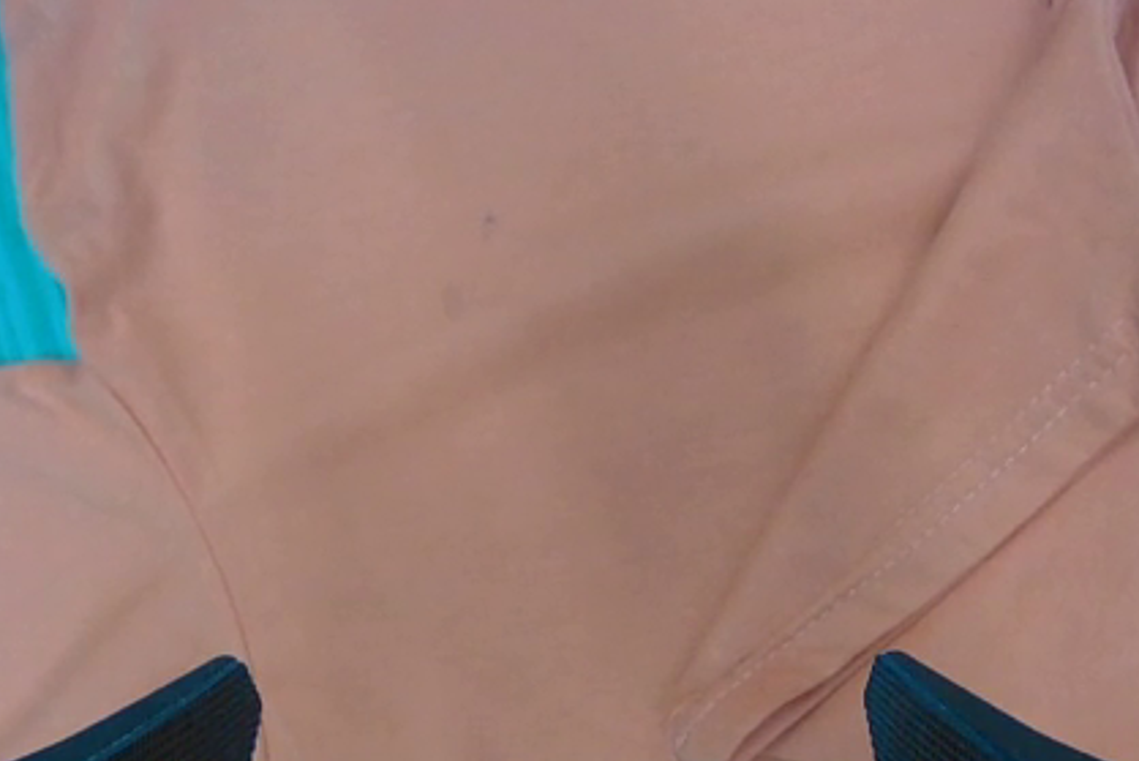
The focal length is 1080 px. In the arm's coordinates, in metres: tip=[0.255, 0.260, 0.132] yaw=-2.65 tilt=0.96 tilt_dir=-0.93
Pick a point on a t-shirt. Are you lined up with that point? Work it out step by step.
T-shirt: at (658, 301)
Where the gripper would land, going straight down: (675, 653)
Gap right in the image ≈ -0.002 m
Gap up in the image ≈ 0.085 m
Image right, in the arm's axes = (cos(yaw), sin(yaw)) = (cos(-2.65), sin(-2.65)) = (-0.882, -0.472)
Image up, in the arm's axes = (-sin(yaw), cos(yaw)) = (0.472, -0.882)
Move = gap right * image right + gap up * image up = -0.002 * (-0.882, -0.472) + 0.085 * (0.472, -0.882) = (0.042, -0.074) m
Target = tip + move = (0.255, 0.260) + (0.042, -0.074) = (0.297, 0.186) m
Length of the move = sqrt(0.042^2 + (-0.074)^2) = 0.085 m
Lined up (within 0.02 m)? 0.085 >= 0.02, so no
